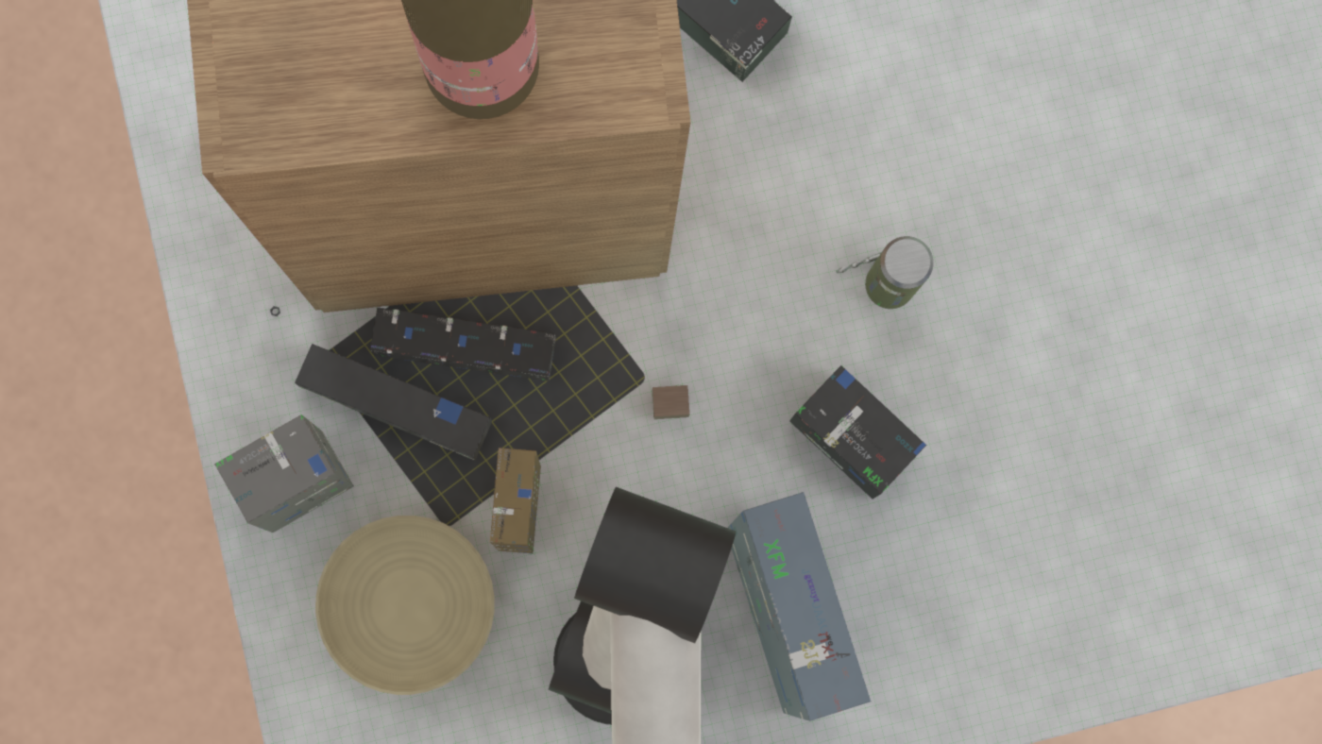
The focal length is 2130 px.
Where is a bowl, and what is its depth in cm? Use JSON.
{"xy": [404, 604], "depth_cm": 218.3}
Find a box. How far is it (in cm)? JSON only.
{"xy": [857, 432], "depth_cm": 215.2}
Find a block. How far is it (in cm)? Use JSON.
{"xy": [670, 402], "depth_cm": 219.5}
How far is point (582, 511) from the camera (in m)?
2.205
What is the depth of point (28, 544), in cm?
309.8
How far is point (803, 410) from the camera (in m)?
2.154
